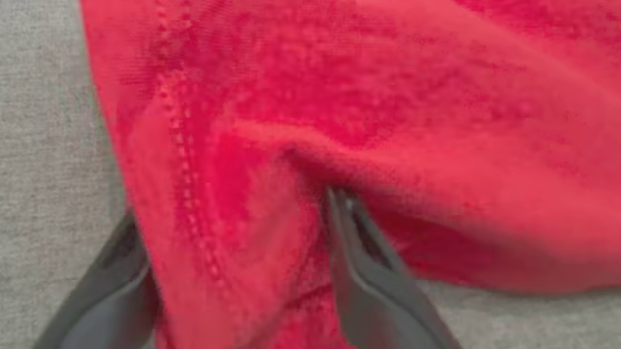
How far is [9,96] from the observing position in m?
0.133

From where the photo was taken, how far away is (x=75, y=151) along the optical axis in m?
0.127

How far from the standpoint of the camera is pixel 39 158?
0.123m

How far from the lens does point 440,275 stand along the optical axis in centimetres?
12.6

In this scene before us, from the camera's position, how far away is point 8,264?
0.106 meters

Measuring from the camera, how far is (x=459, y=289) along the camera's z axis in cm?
12.9

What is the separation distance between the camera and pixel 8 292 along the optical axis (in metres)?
0.103

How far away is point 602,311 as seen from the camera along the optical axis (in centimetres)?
13.4
